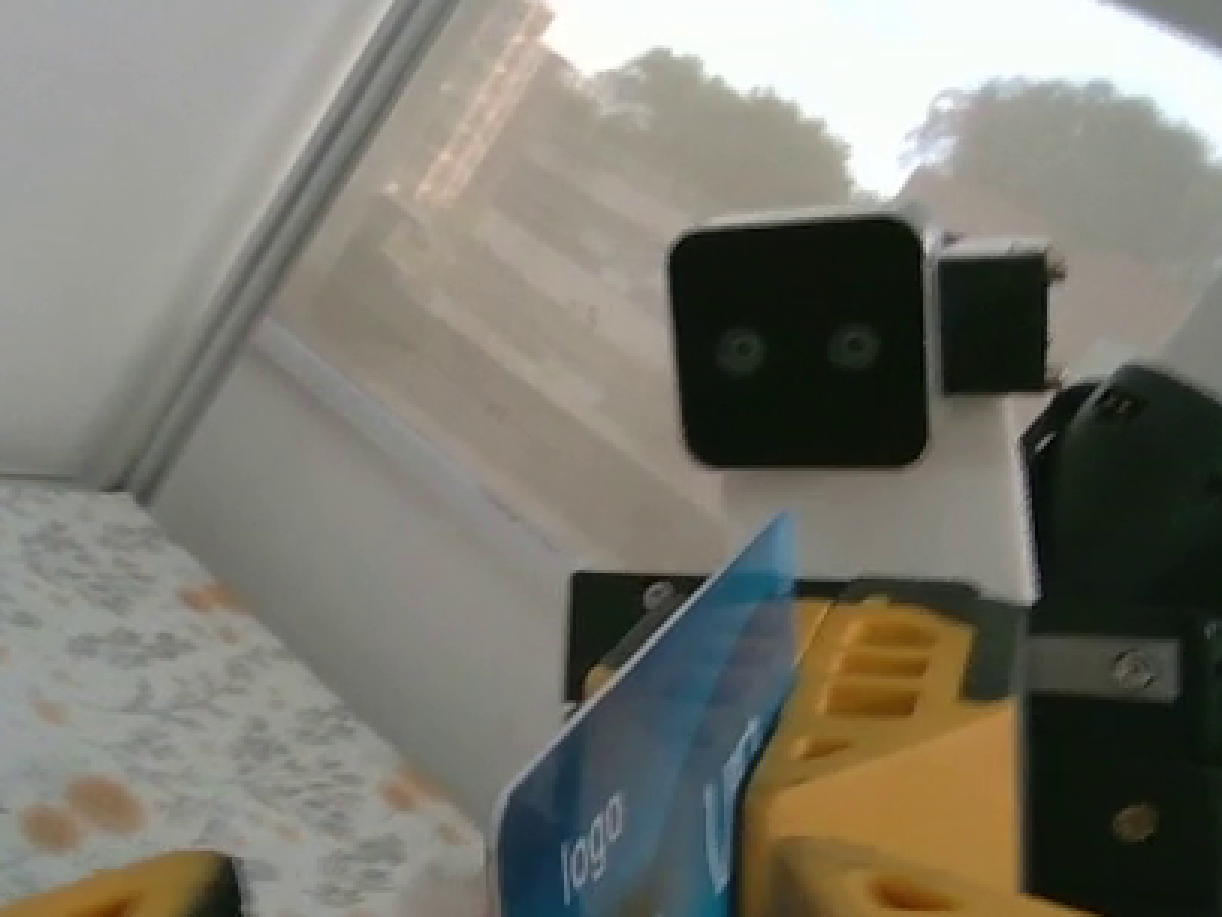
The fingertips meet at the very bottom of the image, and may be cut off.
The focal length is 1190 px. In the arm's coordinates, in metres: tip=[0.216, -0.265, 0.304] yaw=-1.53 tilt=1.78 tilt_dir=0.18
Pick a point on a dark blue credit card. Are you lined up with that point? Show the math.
Dark blue credit card: at (635, 897)
Going straight down, the gripper lands at: (500, 901)
Offset right in the image ~ 0.010 m
Offset up in the image ~ 0.004 m
Image right, in the arm's axes = (cos(yaw), sin(yaw)) = (cos(-1.53), sin(-1.53)) = (0.041, -0.999)
Image up, in the arm's axes = (-sin(yaw), cos(yaw)) = (0.999, 0.041)
Move = offset right * image right + offset up * image up = 0.010 * (0.041, -0.999) + 0.004 * (0.999, 0.041) = (0.004, -0.010) m
New position = tip + move = (0.216, -0.265) + (0.004, -0.010) = (0.220, -0.275) m
Distance to move = sqrt(0.004**2 + (-0.010)**2) = 0.011 m
Lined up (within 0.02 m)? 0.011 < 0.02, so yes
